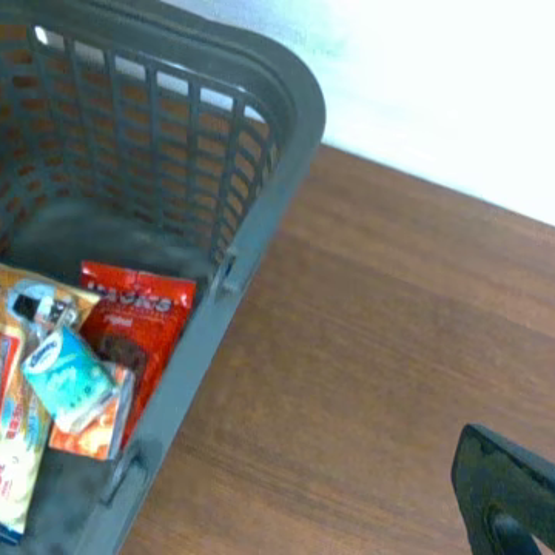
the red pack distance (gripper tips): 37.3 centimetres
